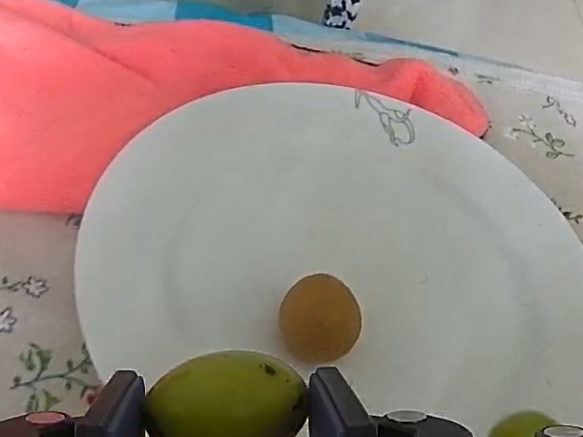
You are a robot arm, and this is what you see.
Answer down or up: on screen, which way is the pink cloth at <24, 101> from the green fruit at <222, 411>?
up

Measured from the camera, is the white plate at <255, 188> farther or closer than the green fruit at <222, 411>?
farther

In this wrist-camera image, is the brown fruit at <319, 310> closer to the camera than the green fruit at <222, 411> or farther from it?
farther

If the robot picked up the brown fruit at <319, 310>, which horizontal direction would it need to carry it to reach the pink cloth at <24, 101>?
left

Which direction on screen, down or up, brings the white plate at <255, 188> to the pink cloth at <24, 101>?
up

